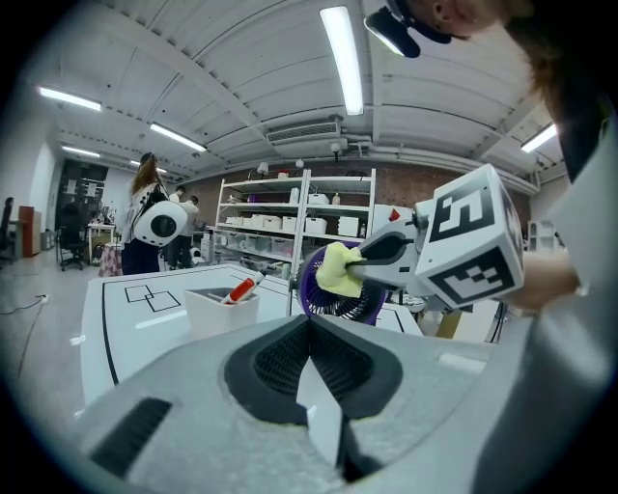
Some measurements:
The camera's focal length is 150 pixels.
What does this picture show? It shows a wide-angle view from a gripper over a white table in a busy workshop, with a second gripper marked with black-and-white patterns holding a pale yellow object.
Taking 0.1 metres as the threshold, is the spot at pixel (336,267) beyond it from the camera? yep
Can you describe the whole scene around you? You are in a large workshop-like room with a white ceiling, long strip lights and white shelves of boxes against a brick wall. In front of you is a white table with a small white container holding markers, and a purple basket beside another gripper that holds something pale yellow. A person leans in from the upper right, and other people stand in the background on the left.
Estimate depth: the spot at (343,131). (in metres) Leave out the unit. 2.18
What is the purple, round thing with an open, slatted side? A purple plastic basket
